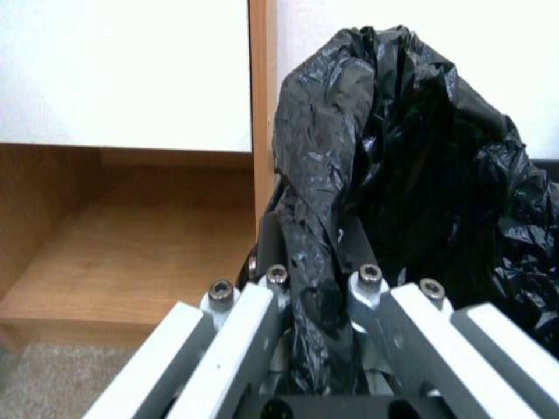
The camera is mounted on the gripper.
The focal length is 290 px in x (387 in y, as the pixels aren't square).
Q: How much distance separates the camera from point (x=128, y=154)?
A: about 23.8 in
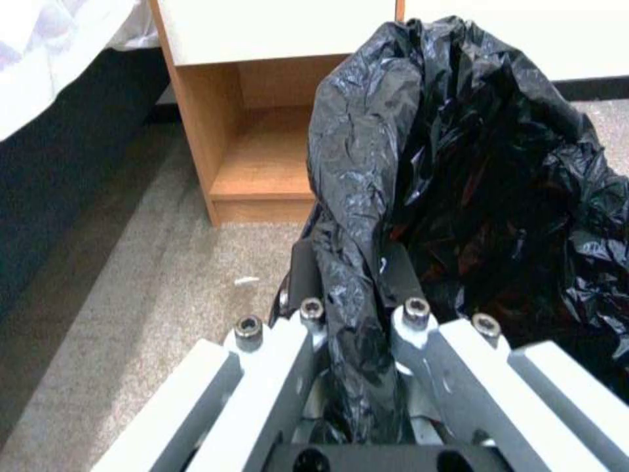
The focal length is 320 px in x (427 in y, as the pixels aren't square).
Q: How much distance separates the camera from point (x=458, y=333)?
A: about 3.4 in
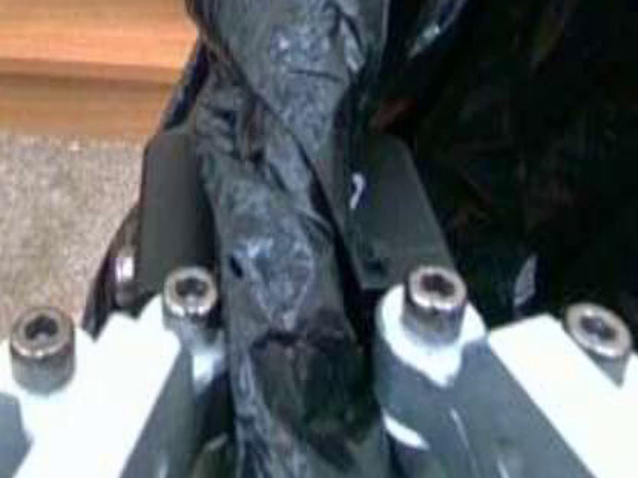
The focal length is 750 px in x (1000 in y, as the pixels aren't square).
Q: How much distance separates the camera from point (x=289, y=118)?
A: about 4.3 in
